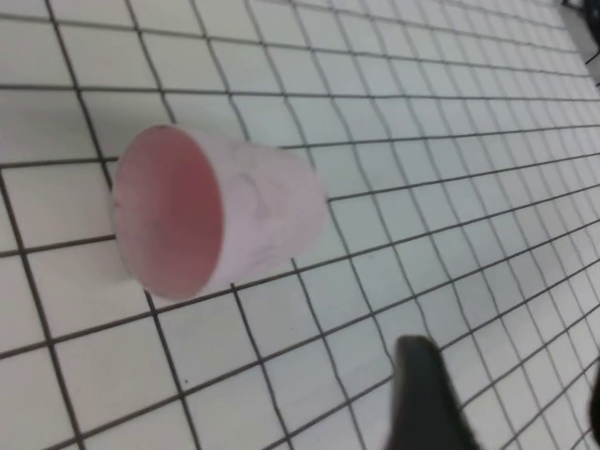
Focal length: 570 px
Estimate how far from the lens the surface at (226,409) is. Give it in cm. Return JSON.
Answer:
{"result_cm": 32.0}
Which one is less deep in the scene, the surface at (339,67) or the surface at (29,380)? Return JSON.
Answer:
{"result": "surface at (29,380)"}
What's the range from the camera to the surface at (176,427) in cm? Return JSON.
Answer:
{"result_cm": 29.6}
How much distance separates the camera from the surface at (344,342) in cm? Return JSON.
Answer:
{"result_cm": 39.2}
